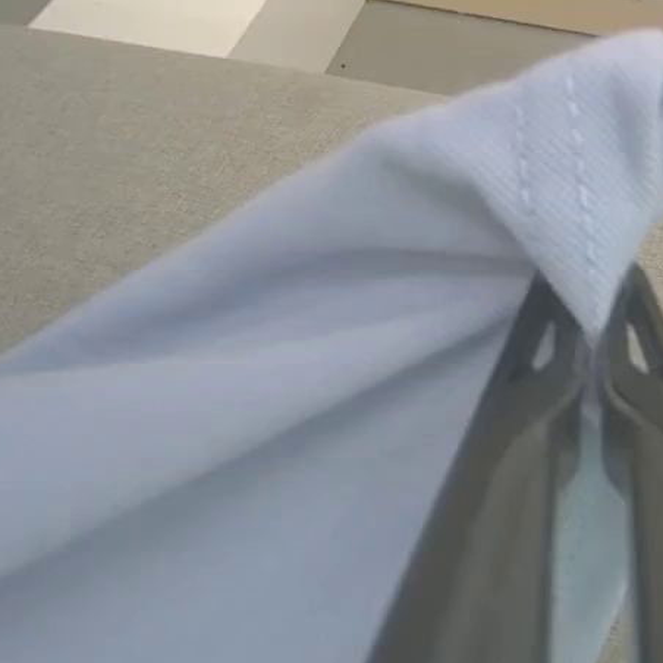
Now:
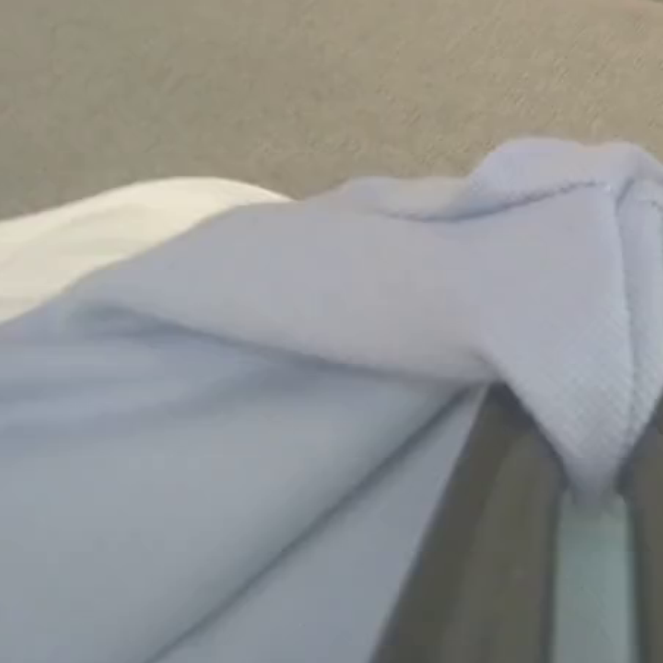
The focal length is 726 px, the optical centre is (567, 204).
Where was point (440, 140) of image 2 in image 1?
[103, 244]
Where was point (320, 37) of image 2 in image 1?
out of view
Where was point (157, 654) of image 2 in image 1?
out of view
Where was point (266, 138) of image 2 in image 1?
out of view
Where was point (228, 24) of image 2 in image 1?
out of view
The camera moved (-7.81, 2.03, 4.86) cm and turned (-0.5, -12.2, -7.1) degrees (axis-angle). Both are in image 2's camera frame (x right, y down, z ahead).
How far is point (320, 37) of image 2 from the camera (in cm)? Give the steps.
Match in image 1: out of view, so can't triangulate
Depth by eye: about 33.9 cm
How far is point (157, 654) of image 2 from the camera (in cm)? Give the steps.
Match in image 1: out of view, so can't triangulate
Depth by eye: about 16.5 cm
